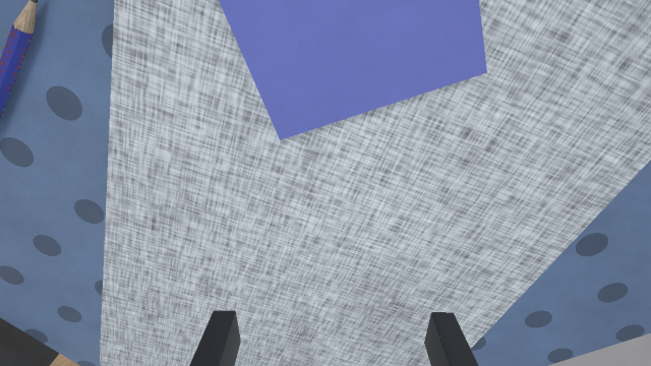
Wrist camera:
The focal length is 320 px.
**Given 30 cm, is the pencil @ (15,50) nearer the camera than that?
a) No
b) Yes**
b) Yes

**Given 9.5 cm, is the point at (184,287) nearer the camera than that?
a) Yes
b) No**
b) No

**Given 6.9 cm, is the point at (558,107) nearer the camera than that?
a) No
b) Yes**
a) No

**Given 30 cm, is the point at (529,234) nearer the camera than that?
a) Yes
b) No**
a) Yes

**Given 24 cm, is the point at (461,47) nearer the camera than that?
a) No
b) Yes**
b) Yes

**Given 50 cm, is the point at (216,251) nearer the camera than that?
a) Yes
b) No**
a) Yes

